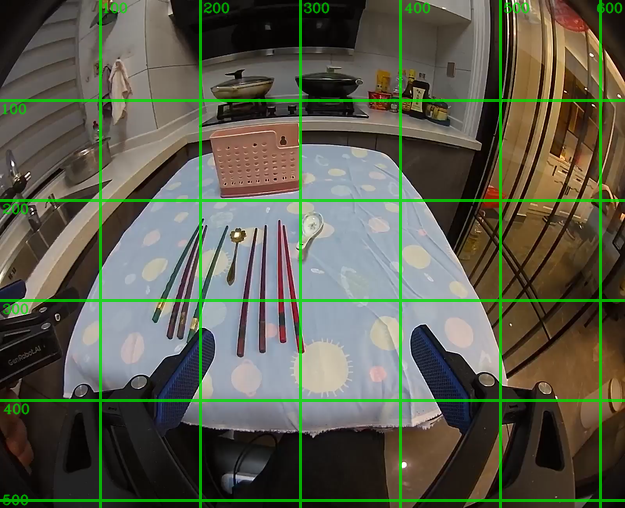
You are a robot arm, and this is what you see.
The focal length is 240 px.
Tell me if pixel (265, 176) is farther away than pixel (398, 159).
nope
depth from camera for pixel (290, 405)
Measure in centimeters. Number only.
22.5
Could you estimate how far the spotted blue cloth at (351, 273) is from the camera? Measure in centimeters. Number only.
35.3
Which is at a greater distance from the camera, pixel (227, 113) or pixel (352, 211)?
pixel (227, 113)
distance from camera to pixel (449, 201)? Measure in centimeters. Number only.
108.9
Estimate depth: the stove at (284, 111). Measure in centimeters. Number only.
95.4
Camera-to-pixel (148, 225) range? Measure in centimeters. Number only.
44.2
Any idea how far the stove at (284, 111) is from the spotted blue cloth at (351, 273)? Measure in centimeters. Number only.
94.8
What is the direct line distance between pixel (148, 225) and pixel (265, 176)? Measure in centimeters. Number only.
28.5
